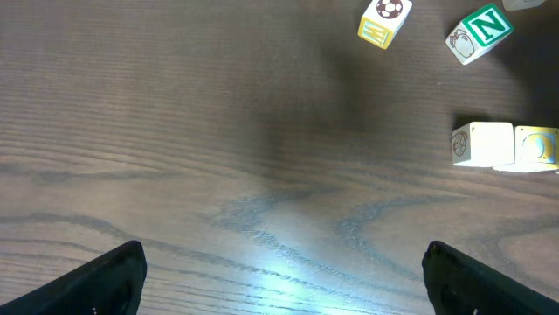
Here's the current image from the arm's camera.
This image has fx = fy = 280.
1. How much greater is the camera distance to the spot at pixel 291,227 than to the spot at pixel 490,279? (Unit: centimetres)
~17.9 centimetres
2. Give me the range from the camera to the spot at pixel 258,79. (Unit: centimetres)
~26.8 centimetres
3. Need depth of the spot at pixel 95,163 from the camera. (Unit: centimetres)
~27.5 centimetres
4. If I'm looking through this camera, how far away is the spot at pixel 374,183? (Unit: centimetres)
~24.2 centimetres
5. The spot at pixel 279,154 from the spot at pixel 374,183, distance? (Unit: centimetres)
~8.6 centimetres
6. how far away is the spot at pixel 465,113 from the camera in this shot
(Unit: centimetres)
~24.1 centimetres
7. What distance separates the spot at pixel 95,163 from the spot at pixel 258,79? (Unit: centimetres)
~17.8 centimetres
8. I'd like the distance from the camera to the spot at pixel 279,154. (Unit: centimetres)
~25.5 centimetres
